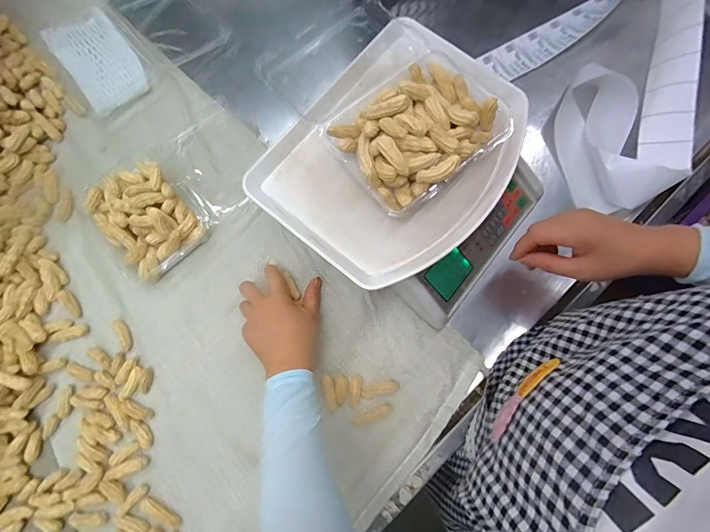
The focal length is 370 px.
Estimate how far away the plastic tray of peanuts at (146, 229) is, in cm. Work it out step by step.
Edges: (109, 175), (180, 260)
Real size ≈ 15.2 cm
Size in the image = √((180 - 109)² + (260 - 175)²) = 111 px
Depth = focal length · real size / size in the image = 370 · 15.2 / 111 = 50.7 cm
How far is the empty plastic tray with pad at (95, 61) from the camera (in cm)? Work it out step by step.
Edges: (69, 23), (127, 103)
Real size ≈ 15.1 cm
Size in the image = √((127 - 69)² + (103 - 23)²) = 99 px
Depth = focal length · real size / size in the image = 370 · 15.1 / 99 = 56.4 cm
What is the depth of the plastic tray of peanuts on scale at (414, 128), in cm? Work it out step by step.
Edges: (358, 184), (480, 87)
Real size ≈ 16.8 cm
Size in the image = √((480 - 358)² + (184 - 87)²) = 156 px
Depth = focal length · real size / size in the image = 370 · 16.8 / 156 = 39.8 cm
